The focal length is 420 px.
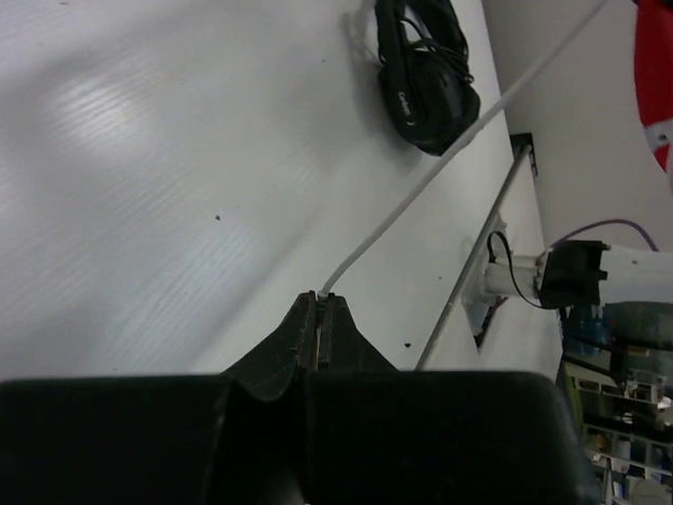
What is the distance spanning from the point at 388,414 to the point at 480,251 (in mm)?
649

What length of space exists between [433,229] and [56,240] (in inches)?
16.48

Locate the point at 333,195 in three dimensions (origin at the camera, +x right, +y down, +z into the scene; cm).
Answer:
(-0.3, -5.1, 37.6)

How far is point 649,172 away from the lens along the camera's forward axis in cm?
75.3

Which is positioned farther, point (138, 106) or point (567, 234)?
point (567, 234)

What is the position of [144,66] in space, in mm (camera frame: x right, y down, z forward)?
(-111, -107, 242)

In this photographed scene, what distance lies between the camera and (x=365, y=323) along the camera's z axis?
423mm

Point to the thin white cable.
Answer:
[424,182]

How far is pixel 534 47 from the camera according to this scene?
734mm

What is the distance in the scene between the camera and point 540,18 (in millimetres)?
705

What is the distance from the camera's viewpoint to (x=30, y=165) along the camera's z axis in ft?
0.66

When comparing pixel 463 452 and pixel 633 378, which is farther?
pixel 633 378

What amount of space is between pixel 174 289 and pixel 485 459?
0.26 meters

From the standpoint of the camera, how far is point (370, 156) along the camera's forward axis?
0.42 meters

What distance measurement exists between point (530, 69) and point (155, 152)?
2.355 ft

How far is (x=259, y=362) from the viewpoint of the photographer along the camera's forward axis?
8.7cm

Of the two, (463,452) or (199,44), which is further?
(199,44)

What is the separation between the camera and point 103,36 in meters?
0.22
